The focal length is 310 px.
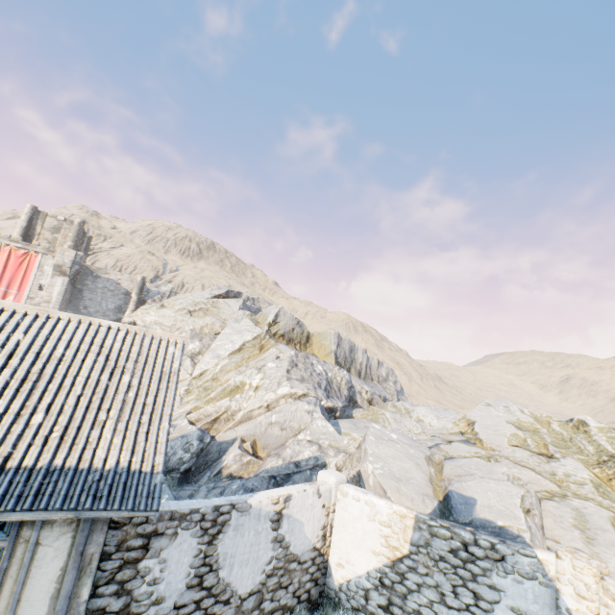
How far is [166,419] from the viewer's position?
6277 mm

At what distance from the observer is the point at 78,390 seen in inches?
231

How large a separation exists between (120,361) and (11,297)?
34398 millimetres

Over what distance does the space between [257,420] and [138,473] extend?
39.7 feet

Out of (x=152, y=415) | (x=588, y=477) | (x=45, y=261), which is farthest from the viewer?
(x=45, y=261)

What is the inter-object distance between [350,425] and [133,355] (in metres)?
15.2

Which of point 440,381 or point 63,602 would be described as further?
point 440,381

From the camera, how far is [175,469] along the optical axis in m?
15.6

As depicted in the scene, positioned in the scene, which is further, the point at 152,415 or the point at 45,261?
the point at 45,261

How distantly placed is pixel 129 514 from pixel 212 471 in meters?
10.6

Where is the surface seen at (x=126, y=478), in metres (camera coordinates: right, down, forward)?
(-3.08, 2.90, 5.23)

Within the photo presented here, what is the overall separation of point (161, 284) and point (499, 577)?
1700 inches

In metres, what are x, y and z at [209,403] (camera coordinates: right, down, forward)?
(-6.62, 6.49, 20.86)

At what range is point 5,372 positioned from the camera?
18.3ft

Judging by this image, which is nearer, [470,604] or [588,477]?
[470,604]

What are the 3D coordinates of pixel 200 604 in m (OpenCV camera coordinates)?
(-2.22, 6.17, 6.38)

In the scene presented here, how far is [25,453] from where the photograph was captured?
488 centimetres

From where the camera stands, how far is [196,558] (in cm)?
637

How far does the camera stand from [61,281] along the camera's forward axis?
3222cm

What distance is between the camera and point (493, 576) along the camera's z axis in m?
7.18

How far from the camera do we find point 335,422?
19500 mm

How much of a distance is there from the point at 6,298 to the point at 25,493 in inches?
1420

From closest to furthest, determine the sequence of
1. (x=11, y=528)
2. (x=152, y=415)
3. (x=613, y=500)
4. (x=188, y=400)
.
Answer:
(x=11, y=528) → (x=152, y=415) → (x=613, y=500) → (x=188, y=400)
